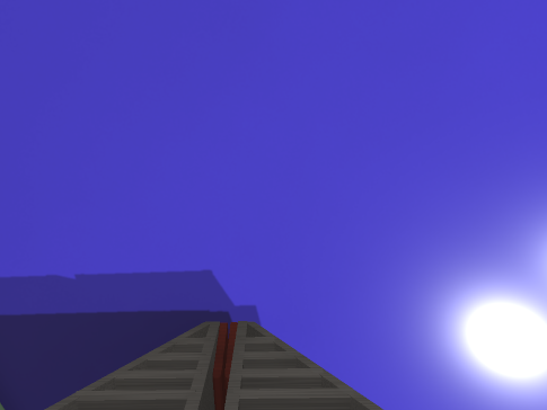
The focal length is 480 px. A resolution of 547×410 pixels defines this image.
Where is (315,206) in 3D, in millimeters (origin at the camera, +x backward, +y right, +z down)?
(-123, 11, 1)

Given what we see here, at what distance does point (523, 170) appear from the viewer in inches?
4.97

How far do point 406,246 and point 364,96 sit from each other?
1.58 inches

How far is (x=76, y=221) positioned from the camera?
0.394 ft

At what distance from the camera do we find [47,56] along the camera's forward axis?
0.119 m

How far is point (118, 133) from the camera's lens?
4.74 inches

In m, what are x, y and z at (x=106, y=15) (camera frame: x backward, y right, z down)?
(-0.120, -0.041, -0.047)

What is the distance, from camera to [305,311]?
0.123m

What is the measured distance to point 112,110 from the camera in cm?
12.0

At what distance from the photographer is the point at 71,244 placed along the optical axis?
12.0 cm

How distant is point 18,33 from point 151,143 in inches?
1.64

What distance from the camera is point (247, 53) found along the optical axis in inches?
4.81

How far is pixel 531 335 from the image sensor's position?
0.416ft

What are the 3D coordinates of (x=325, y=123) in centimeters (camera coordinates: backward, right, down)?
(-12.3, 1.3, -2.1)

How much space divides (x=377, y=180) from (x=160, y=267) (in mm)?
60

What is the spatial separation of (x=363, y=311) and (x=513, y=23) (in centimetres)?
8.4
